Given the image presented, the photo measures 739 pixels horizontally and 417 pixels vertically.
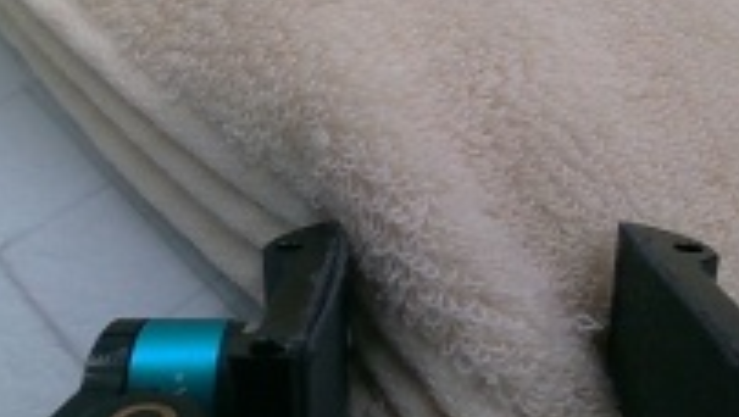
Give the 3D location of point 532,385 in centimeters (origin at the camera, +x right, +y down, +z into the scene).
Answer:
(1.7, 1.9, 8.3)

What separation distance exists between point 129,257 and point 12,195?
0.021m

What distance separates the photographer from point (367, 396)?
0.090 metres

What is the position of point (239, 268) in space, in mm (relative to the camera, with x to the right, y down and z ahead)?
(-16, 8, 99)

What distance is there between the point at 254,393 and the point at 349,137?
36 millimetres

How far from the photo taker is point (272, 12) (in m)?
0.103

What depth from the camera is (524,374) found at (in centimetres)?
8.3

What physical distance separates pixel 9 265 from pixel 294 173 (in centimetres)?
5.0

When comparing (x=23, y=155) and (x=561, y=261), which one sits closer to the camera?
(x=561, y=261)

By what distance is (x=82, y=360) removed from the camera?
0.109 m

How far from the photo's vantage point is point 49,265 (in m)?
0.116

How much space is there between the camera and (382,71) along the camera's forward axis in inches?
3.99

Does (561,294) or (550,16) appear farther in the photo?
(550,16)

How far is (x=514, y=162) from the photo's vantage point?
0.100 meters

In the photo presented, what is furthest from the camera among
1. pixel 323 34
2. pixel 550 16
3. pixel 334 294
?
pixel 550 16

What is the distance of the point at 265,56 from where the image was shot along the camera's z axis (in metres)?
0.097

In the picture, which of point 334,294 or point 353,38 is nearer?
point 334,294

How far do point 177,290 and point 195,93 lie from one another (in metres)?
0.030

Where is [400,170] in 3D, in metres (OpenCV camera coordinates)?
(0.004, -0.004, 0.092)

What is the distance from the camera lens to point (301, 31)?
101mm

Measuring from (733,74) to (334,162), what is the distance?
0.073 meters

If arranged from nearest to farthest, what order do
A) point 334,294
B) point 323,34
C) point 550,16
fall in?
point 334,294 < point 323,34 < point 550,16

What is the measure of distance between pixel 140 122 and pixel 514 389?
56mm
